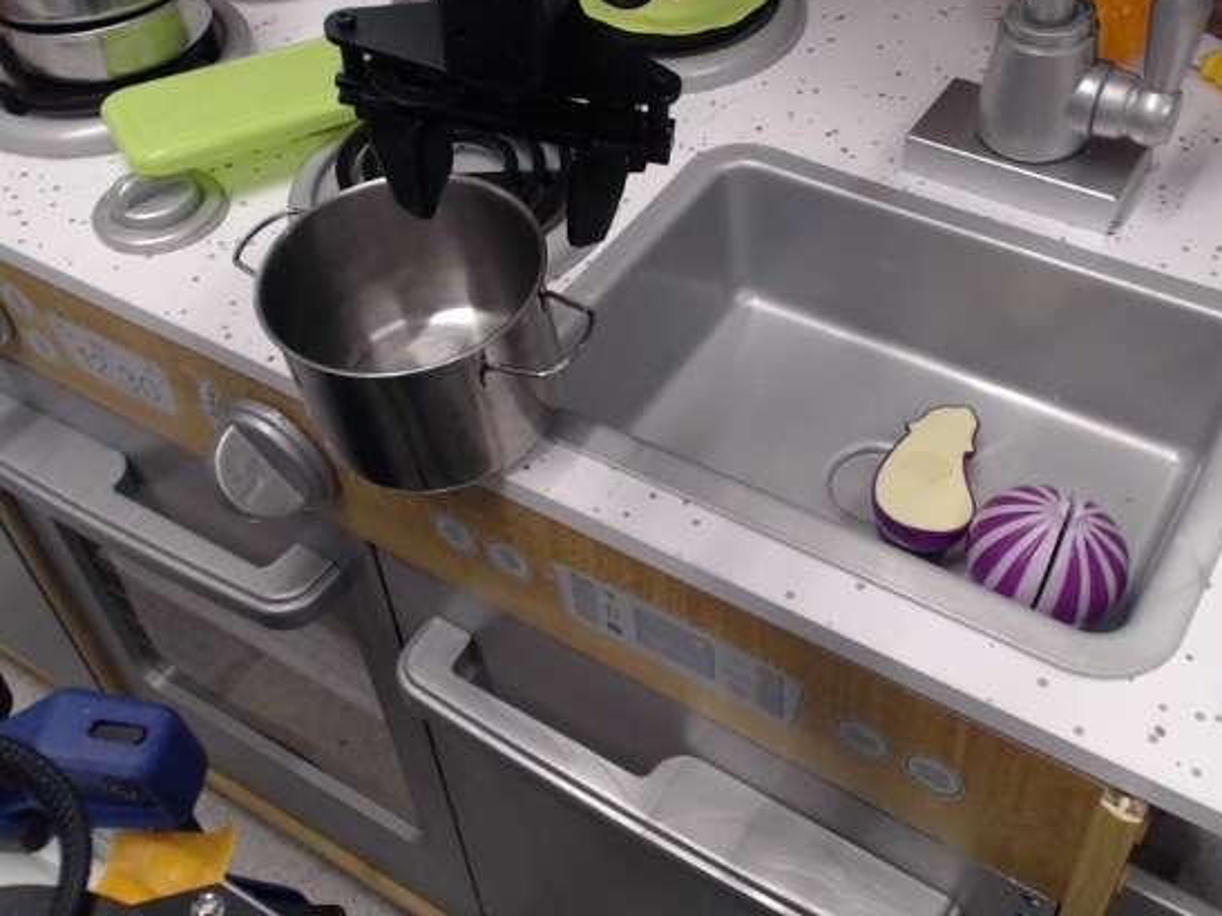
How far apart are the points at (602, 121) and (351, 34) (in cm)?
7.4
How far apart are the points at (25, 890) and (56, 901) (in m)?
0.007
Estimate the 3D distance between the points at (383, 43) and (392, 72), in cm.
1.2
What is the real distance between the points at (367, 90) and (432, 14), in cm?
2.9
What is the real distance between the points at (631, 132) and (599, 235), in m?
0.04
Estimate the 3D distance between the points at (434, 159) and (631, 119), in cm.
8.2
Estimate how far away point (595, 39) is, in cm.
39.2
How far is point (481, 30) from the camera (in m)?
0.37
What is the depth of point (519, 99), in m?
0.40
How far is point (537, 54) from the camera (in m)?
0.37
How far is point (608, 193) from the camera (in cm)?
40.8
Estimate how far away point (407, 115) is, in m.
0.40
